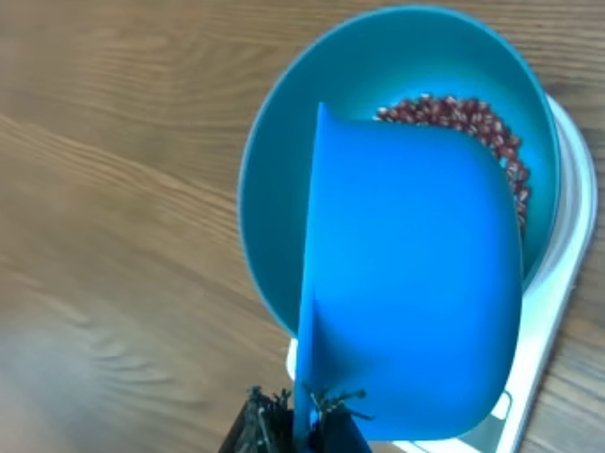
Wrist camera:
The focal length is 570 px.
depth to pixel [321, 48] = 11 inches
closest to lens, pixel [283, 416] or pixel [298, 27] = Pixel [283, 416]
farther item, pixel [551, 307] vs pixel [163, 371] = Pixel [163, 371]
